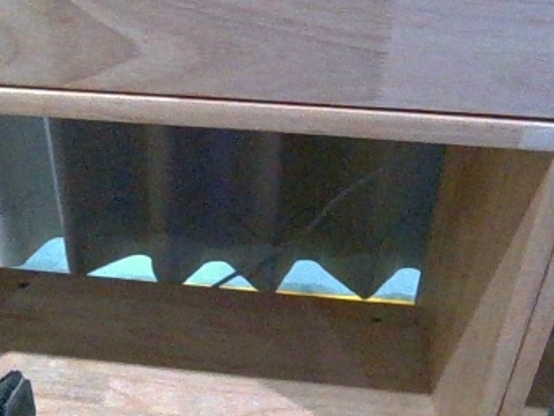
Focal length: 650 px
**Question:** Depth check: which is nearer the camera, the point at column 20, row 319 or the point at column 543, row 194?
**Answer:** The point at column 543, row 194 is closer.

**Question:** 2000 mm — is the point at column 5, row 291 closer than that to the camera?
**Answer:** yep

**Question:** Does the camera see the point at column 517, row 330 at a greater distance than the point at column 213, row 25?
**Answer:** yep

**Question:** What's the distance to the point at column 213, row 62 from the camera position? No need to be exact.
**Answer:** Looks like 406 mm.

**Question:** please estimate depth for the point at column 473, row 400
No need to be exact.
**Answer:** Roughly 536 mm from the viewpoint.

